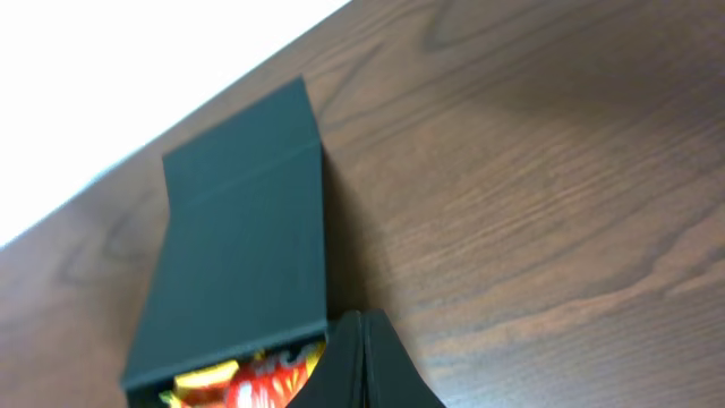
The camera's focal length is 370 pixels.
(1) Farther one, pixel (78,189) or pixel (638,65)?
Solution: Pixel (78,189).
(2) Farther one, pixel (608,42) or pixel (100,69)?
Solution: Pixel (100,69).
